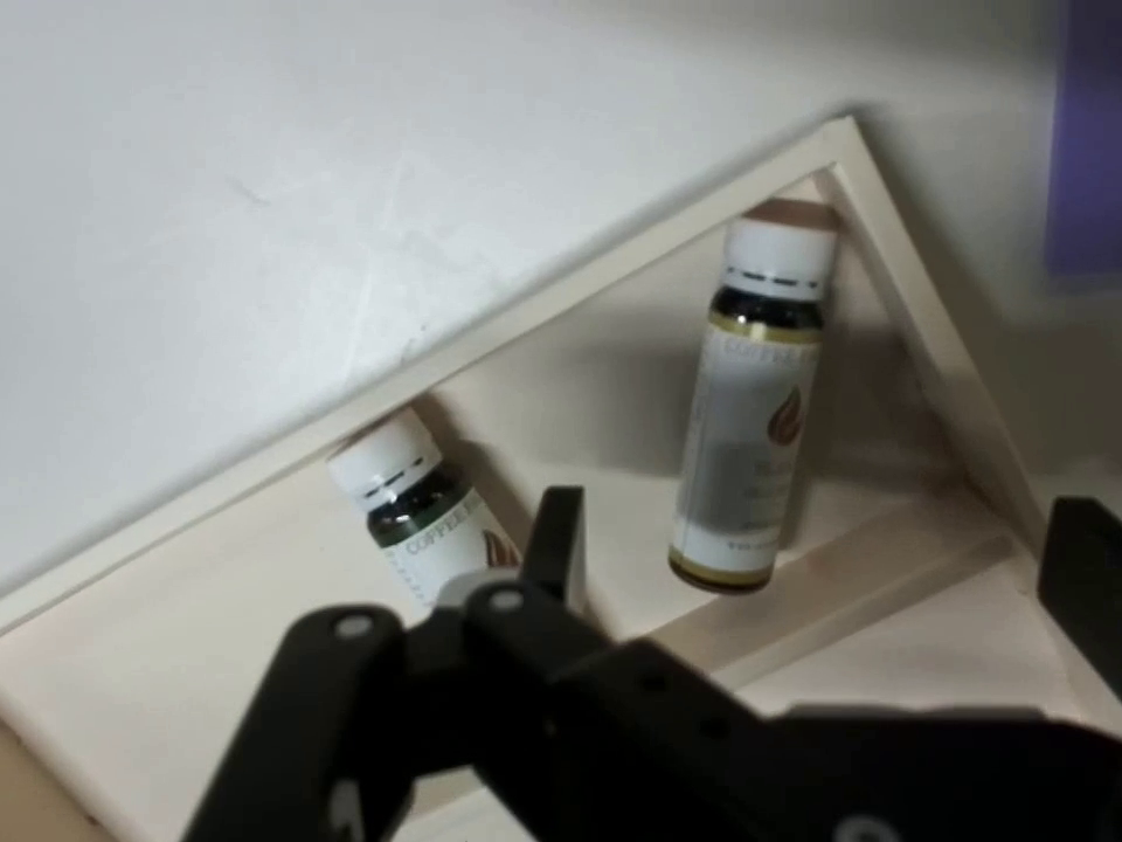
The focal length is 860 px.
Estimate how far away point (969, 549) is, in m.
0.187
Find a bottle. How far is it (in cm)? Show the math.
Location: (434, 524)
Edge pixels: (368, 430), (463, 572)
Size in pixels = sqrt((463 - 368)^2 + (572 - 430)^2) = 171 px
Physical size ≈ 3.7 cm
Distance = focal length * physical size / size in pixels = 860 * 3.7 / 171 = 18.6 cm
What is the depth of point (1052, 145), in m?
0.180
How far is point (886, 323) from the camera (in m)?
0.190
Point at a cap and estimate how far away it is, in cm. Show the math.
Location: (381, 463)
Edge pixels: (343, 492), (427, 429)
Size in pixels = sqrt((427 - 343)^2 + (492 - 429)^2) = 105 px
Physical size ≈ 2.2 cm
Distance = focal length * physical size / size in pixels = 860 * 2.2 / 105 = 18.0 cm
